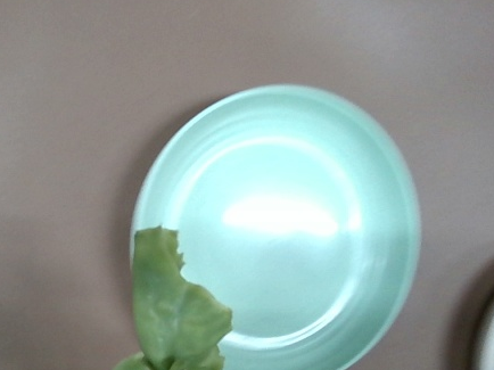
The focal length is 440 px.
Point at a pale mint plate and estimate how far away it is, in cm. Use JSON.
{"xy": [283, 188], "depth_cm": 30.0}
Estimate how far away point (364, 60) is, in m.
0.315
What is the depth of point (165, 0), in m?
0.278
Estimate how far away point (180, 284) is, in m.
0.147
